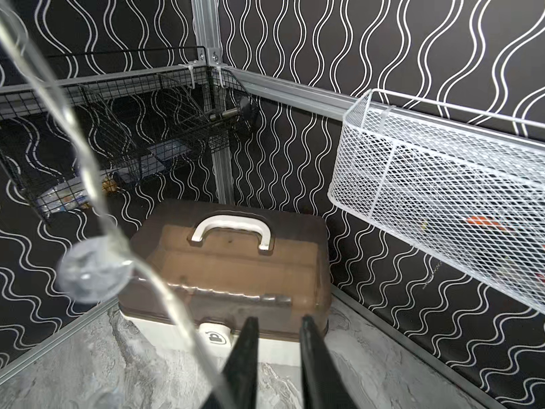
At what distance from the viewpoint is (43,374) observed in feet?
1.387

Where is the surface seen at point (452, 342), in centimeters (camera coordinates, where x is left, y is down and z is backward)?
(-35.8, 25.5, -43.9)

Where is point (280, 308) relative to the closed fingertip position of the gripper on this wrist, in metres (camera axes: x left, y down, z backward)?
(-0.007, 0.083, -0.218)

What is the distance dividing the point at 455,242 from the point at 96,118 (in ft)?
1.817

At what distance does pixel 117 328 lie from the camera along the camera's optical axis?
48.1 cm

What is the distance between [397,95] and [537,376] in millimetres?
485

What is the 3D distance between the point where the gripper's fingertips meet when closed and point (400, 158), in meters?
0.205

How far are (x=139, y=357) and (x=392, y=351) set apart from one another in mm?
491

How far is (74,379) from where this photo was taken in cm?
41.8

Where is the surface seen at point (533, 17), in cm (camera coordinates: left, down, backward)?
(-27.5, -18.3, -22.3)

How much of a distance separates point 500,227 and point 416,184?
0.078m

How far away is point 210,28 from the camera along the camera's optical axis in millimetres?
474

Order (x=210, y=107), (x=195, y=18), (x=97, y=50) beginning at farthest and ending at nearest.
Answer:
1. (x=210, y=107)
2. (x=195, y=18)
3. (x=97, y=50)

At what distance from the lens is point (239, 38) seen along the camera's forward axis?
473mm

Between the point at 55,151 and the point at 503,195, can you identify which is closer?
the point at 503,195

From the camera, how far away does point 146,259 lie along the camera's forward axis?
0.343 meters

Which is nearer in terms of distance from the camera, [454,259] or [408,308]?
[454,259]

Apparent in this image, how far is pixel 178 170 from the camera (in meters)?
0.578

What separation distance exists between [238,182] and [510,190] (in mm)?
595

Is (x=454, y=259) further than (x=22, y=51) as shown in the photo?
No

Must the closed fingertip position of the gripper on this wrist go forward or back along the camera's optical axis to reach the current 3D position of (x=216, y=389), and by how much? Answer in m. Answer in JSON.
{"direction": "back", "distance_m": 0.033}

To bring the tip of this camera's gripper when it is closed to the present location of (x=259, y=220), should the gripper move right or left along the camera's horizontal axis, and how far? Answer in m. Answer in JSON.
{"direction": "left", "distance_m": 0.027}

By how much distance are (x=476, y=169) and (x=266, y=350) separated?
37.9 cm

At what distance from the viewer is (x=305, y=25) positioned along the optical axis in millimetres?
375

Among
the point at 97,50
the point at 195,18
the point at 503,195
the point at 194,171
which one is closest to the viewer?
the point at 503,195

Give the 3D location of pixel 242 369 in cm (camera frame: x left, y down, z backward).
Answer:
(0.9, 4.5, -6.8)

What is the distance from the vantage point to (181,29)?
1.473 ft
